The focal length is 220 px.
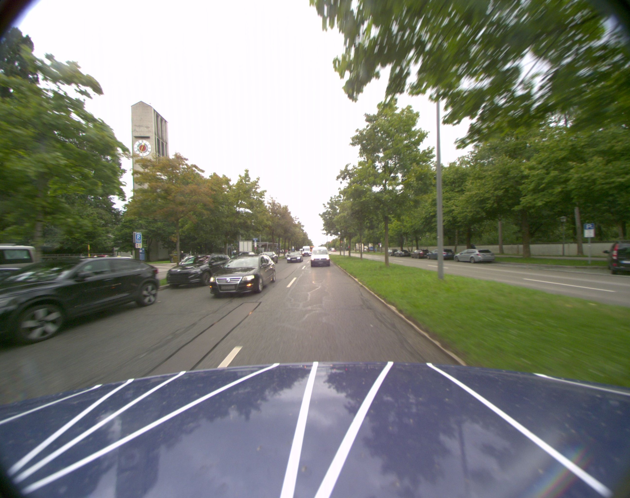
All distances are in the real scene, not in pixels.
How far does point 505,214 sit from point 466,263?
8.93m

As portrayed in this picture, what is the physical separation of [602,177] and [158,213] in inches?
953

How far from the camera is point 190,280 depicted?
10.1 meters

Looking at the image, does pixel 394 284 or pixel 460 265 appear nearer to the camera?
pixel 394 284

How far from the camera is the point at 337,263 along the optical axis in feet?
73.0

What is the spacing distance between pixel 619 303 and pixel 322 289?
9010 millimetres

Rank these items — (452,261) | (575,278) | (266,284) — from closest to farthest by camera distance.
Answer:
(266,284), (575,278), (452,261)

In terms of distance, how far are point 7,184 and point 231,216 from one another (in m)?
14.9

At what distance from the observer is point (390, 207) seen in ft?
41.5

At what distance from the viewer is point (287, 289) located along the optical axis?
9.44 meters

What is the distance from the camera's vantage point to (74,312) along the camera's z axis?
4.87 metres

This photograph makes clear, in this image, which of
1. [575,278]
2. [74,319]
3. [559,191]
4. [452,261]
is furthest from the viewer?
[452,261]

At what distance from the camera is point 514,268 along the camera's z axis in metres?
17.9

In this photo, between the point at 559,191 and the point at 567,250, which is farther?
the point at 567,250

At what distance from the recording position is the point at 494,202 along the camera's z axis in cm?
1984

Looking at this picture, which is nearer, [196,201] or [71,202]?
[196,201]

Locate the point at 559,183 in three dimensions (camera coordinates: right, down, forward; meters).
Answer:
(17.23, -4.82, 15.68)

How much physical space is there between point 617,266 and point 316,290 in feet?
54.1

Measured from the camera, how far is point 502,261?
2239cm

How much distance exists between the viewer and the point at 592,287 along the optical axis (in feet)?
30.1

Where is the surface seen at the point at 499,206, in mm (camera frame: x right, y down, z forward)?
(18214, -4441, 22012)

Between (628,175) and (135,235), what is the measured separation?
45.4 m

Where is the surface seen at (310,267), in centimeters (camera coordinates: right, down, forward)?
(-54, 146, 2079)
